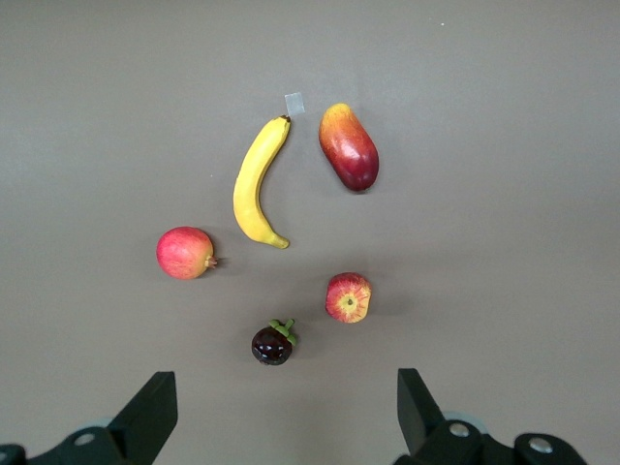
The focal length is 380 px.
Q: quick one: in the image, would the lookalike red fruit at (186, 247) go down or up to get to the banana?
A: Up.
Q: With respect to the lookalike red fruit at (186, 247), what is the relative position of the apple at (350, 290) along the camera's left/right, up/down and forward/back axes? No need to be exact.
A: Right by 227 mm; down by 59 mm; back by 2 mm.
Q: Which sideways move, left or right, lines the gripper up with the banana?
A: Left.
